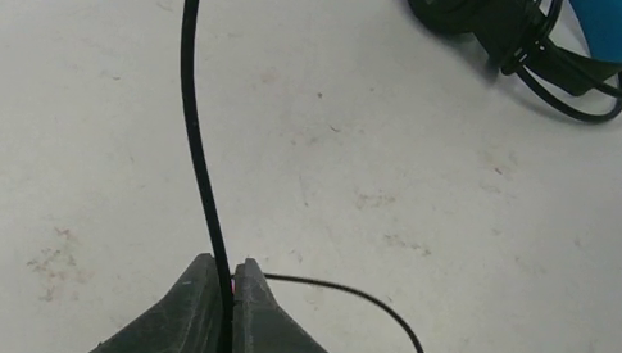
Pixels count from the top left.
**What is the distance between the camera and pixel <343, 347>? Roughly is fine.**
about 11in

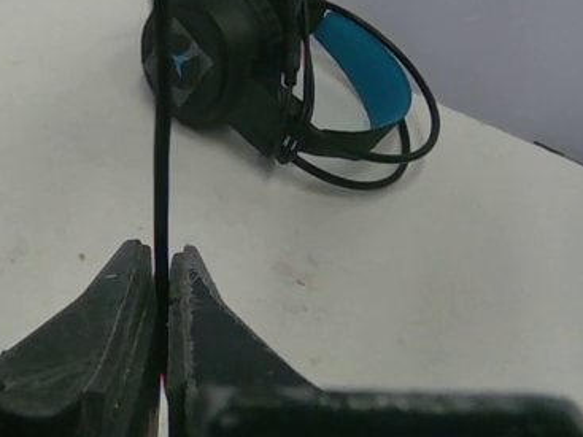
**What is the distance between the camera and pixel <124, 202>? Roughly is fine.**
about 16in

